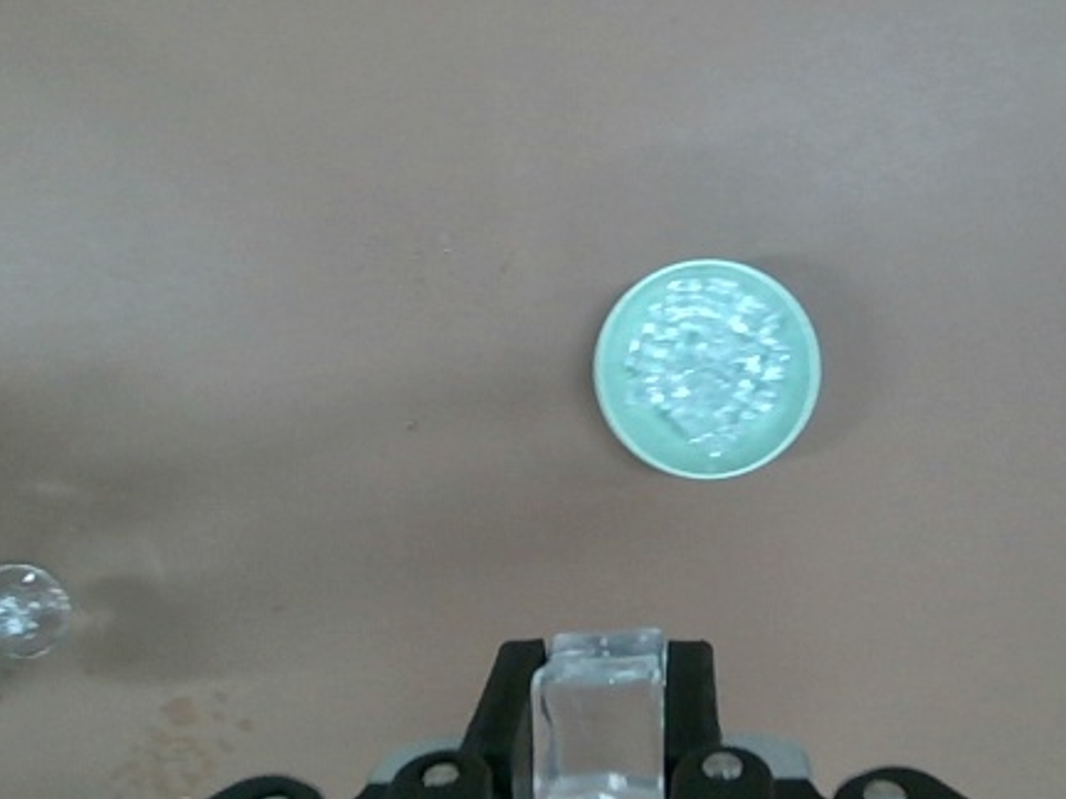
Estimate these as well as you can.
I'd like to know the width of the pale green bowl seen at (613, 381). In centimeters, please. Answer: Looks like 13.9 cm.
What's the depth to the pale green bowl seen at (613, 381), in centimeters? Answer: I'd estimate 60.0 cm.
